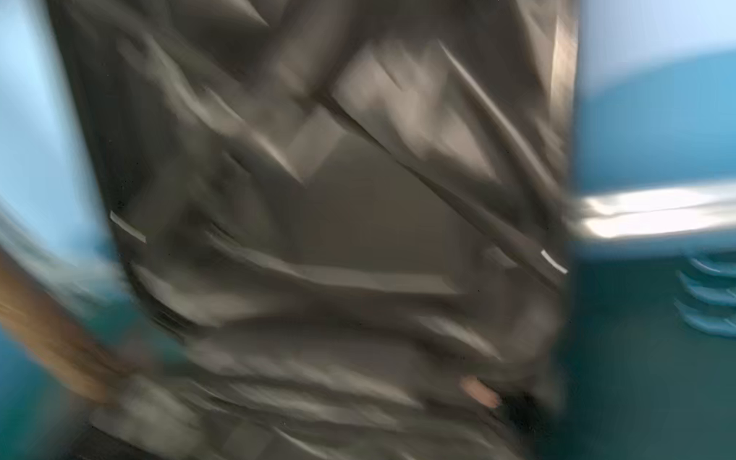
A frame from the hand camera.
Which sits further from the lens, point <720, 155> or point <719, 449>? -> point <720, 155>
